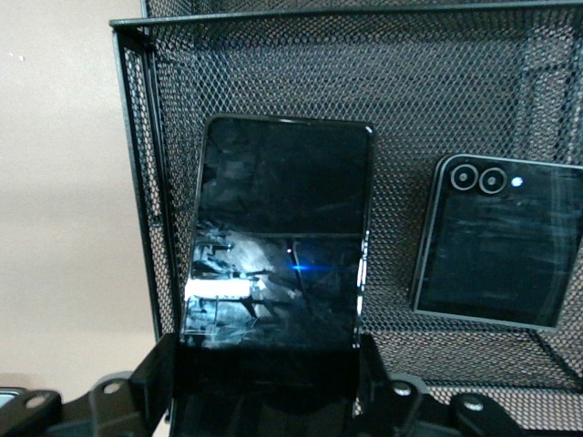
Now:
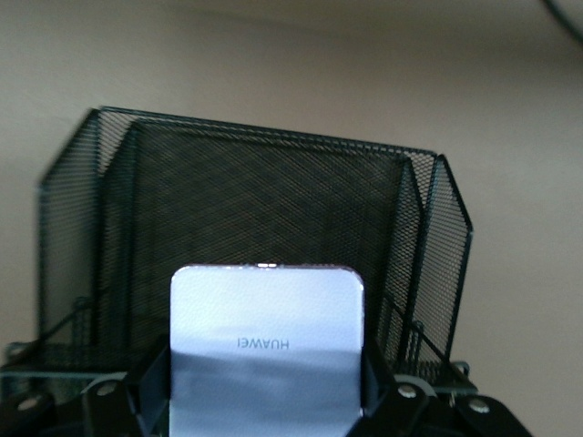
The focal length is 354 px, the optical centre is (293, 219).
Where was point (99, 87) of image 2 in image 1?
out of view
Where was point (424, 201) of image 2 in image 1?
out of view
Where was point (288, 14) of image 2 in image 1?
out of view
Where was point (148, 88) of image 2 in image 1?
out of view
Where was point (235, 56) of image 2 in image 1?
out of view
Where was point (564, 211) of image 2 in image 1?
out of view
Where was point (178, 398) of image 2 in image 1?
moved
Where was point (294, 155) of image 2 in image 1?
out of view
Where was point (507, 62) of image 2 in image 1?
out of view
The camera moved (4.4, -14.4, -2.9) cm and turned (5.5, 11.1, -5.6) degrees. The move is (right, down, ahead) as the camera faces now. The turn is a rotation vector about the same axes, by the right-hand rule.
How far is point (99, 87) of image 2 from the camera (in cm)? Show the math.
Same point in image 1: out of view, so can't triangulate
Depth by eye ≈ 29.2 cm
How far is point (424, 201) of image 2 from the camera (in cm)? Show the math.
Same point in image 1: out of view, so can't triangulate
Depth by eye ≈ 28.1 cm
